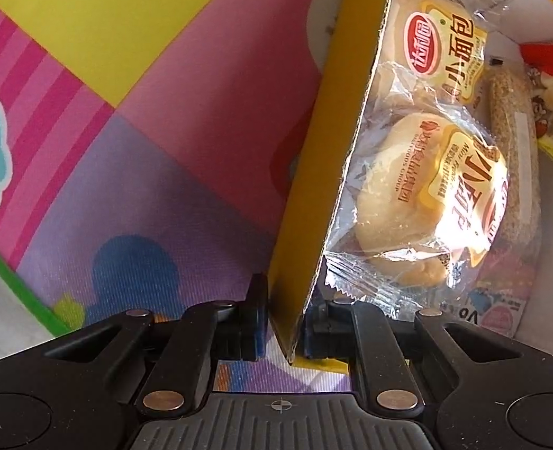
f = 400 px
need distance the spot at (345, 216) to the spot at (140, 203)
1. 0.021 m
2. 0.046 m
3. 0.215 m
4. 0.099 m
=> 4
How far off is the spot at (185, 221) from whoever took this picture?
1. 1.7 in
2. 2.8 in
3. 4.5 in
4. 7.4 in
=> 4
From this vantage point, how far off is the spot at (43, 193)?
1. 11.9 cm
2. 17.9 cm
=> 2
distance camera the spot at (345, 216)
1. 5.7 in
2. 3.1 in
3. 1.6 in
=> 1
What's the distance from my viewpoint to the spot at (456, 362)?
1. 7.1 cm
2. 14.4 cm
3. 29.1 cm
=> 1
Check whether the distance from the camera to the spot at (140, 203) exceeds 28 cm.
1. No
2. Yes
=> 1
